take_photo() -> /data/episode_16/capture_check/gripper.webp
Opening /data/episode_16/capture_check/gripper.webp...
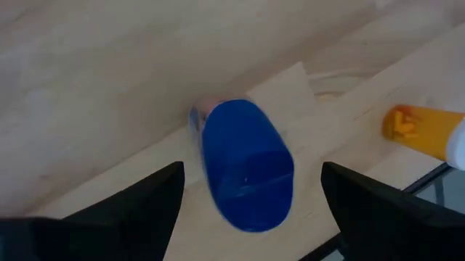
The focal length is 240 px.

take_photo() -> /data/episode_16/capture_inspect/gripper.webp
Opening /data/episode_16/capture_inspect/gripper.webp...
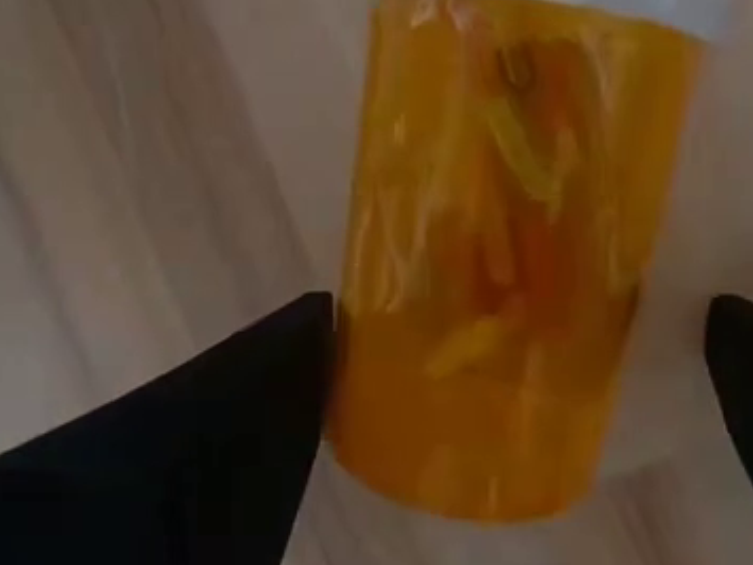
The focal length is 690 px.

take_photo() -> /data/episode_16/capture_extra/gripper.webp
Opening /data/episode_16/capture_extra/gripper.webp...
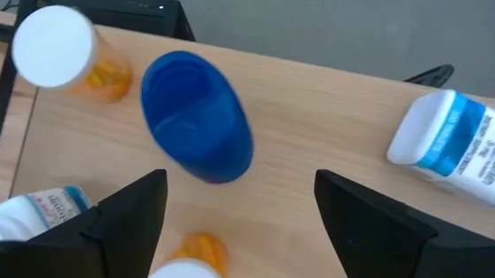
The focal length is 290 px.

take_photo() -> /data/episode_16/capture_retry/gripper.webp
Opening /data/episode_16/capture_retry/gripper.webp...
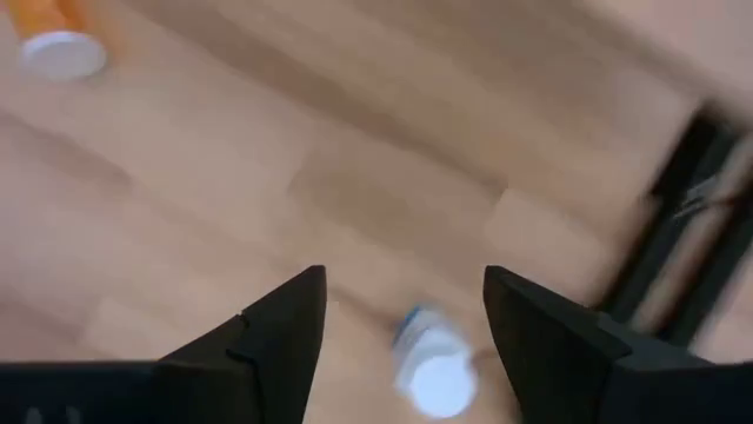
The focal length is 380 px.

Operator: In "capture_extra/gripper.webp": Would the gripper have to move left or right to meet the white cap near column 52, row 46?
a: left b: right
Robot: a
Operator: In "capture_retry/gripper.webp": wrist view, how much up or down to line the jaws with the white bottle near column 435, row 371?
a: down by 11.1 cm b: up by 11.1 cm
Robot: a
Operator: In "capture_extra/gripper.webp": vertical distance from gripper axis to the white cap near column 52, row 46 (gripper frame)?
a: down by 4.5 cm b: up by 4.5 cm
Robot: b
